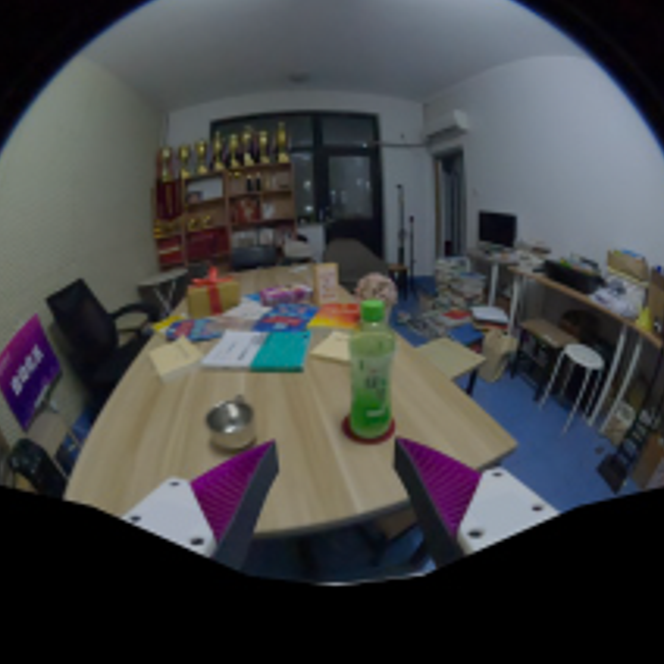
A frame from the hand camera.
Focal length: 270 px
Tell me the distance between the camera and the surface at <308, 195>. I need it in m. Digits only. 3.33
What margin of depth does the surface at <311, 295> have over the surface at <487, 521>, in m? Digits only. 1.05
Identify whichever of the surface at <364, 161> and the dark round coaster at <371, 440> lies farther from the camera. surface at <364, 161>
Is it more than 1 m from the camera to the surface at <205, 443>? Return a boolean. False
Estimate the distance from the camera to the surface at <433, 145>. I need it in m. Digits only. 3.09
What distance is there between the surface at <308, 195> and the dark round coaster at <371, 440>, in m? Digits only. 3.55
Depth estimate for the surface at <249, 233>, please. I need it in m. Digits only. 3.16
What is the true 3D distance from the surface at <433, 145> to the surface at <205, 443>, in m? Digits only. 4.32
